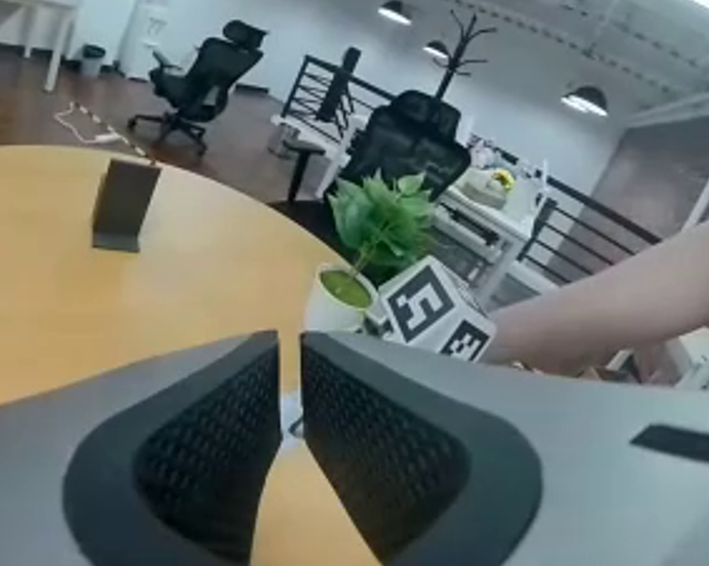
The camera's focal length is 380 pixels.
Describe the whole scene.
A dark gripper with textured pads reaches over a round wooden table in an office. A potted green plant, a cube with black and white markers and a small dark stand are on or near the table, and a bare arm reaches in from the right. Black office chairs, a coat rack, railings and hanging lamps are in the background.

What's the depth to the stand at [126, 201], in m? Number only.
0.54

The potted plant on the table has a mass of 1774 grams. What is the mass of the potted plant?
The potted plant has a mass of 1774 grams.

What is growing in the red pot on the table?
The pot is white; it holds a green leafy plant.

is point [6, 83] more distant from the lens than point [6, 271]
yes

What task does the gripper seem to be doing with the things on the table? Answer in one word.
Grasping

